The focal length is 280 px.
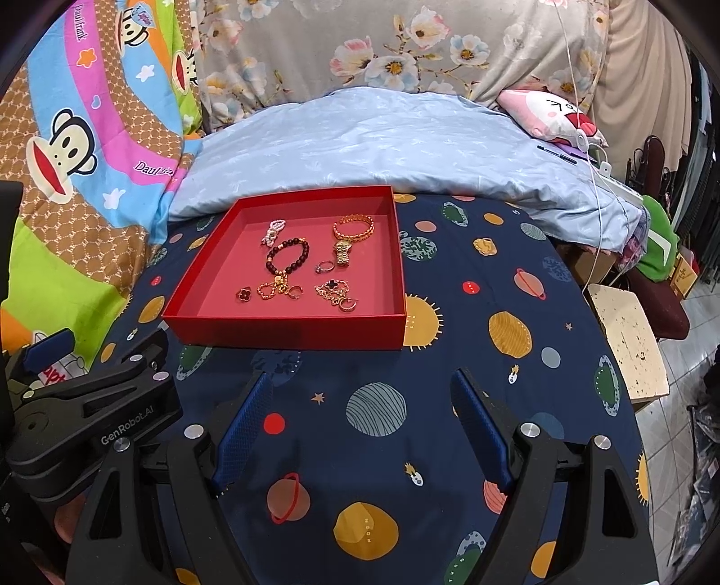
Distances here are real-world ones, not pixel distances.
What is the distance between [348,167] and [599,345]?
0.476 meters

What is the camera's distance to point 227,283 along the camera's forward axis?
32.7 cm

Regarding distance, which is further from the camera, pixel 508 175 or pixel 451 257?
pixel 508 175

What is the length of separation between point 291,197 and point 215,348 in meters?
0.245

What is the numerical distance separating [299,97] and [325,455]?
4.086 ft

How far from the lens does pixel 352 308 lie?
0.936 feet

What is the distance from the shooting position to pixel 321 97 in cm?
93.1

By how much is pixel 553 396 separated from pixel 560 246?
1.487 ft

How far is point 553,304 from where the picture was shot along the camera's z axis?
27.8 centimetres

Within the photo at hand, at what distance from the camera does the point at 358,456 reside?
0.634 feet

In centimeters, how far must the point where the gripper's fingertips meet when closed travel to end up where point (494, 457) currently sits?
7.4

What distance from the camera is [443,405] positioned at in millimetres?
216

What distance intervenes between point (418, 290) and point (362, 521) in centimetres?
23.4

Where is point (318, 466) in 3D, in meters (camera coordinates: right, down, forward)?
(-0.033, 0.126, 0.188)

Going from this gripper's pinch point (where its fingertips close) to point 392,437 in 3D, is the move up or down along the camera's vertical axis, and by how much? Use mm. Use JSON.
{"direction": "down", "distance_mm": 69}

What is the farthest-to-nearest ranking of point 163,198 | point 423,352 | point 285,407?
1. point 163,198
2. point 423,352
3. point 285,407

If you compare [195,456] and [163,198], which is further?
[163,198]

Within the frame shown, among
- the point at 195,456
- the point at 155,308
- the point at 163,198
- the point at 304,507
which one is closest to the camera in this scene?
the point at 195,456

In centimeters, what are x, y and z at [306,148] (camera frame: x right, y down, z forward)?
(-12.4, -35.1, 55.5)

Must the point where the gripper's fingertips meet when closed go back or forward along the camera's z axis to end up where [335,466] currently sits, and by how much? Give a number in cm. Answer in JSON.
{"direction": "forward", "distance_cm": 5.9}

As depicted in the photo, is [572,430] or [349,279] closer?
[572,430]

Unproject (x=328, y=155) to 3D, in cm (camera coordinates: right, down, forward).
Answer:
(-6.7, -29.8, 50.8)

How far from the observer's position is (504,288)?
297 mm

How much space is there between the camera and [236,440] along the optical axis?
74 millimetres

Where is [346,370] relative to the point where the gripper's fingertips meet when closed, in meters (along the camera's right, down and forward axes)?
(-0.015, 0.023, 0.113)

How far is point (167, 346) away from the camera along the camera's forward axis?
0.141 m

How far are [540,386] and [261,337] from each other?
26.5 cm
